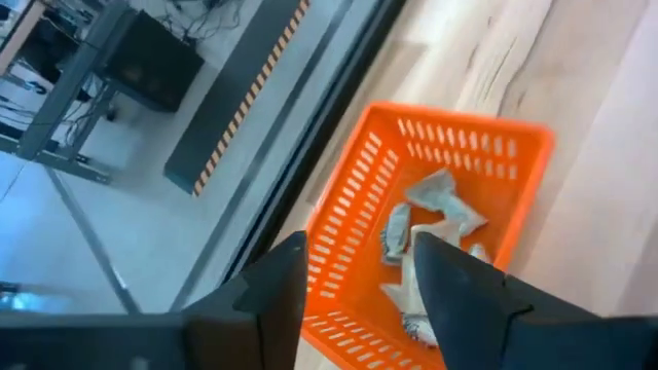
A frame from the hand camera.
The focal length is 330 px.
What's the remaining forward stroke to the orange basket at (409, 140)?
[a] 3.9 cm
[b] 2.1 cm
[c] 7.2 cm
[d] 13.2 cm
Answer: [d]
Where is the orange basket left-right relative to the gripper fingers, and how far?
[a] 4.3 cm left
[b] 4.3 cm right
Answer: [b]
